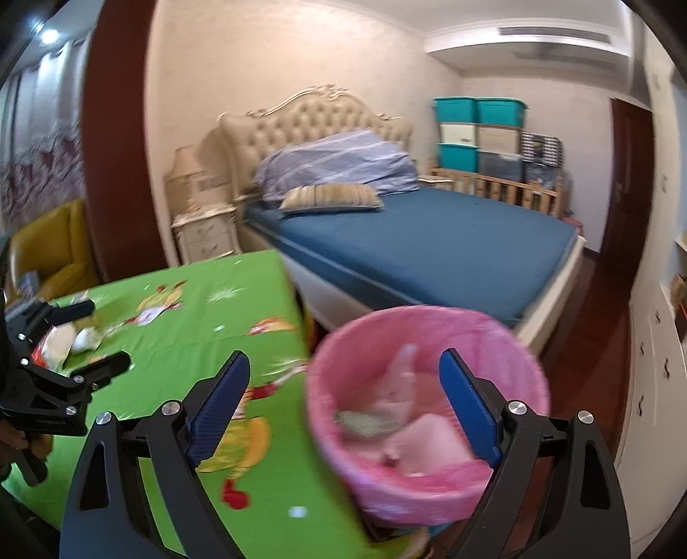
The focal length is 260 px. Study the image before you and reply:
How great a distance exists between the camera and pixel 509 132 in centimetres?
210.2

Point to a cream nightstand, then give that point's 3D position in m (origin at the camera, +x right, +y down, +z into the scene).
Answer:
[206,232], at (-0.940, -0.347, 1.582)

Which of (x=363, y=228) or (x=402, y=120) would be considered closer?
(x=363, y=228)

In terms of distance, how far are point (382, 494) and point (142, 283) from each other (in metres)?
0.599

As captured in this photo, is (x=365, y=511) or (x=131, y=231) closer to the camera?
(x=365, y=511)

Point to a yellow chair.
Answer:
(56, 249)

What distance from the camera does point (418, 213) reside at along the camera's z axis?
4.370 ft

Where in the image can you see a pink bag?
(429, 430)

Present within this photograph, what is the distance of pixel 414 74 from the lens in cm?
245.0

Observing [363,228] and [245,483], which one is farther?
[363,228]

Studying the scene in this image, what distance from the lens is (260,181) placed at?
1.627m

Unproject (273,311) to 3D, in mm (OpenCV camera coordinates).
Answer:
(-101, 39, 361)

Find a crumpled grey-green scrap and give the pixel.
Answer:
[365, 423]

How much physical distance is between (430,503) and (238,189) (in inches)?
85.67

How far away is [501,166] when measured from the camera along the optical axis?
7.750ft

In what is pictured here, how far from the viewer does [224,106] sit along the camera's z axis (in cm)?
158.3

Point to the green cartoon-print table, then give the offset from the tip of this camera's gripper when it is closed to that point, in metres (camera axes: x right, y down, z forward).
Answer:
[193,310], offset (-0.243, 0.005, 0.240)

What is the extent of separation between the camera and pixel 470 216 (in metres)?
1.310

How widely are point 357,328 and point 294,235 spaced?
3.318ft

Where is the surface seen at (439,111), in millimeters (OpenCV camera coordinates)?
(1192, -2214, 2713)

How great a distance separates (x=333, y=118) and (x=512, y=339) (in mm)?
2388

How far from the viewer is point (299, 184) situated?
5.352 feet
